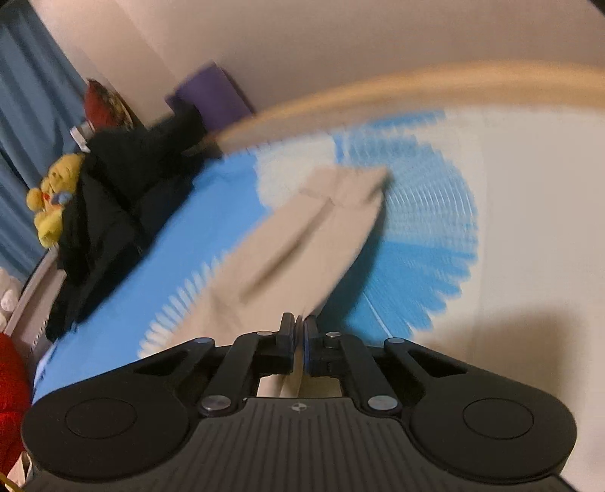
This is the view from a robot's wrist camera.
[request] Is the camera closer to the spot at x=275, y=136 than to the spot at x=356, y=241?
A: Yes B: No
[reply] B
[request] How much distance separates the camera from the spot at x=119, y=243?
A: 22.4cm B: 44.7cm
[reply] B
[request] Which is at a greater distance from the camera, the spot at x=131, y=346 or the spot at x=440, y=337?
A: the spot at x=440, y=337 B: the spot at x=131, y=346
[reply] B
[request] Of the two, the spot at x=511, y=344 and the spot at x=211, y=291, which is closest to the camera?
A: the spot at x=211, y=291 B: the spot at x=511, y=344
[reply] B
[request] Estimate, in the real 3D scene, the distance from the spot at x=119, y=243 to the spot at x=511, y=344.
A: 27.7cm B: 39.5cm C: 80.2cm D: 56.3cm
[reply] D
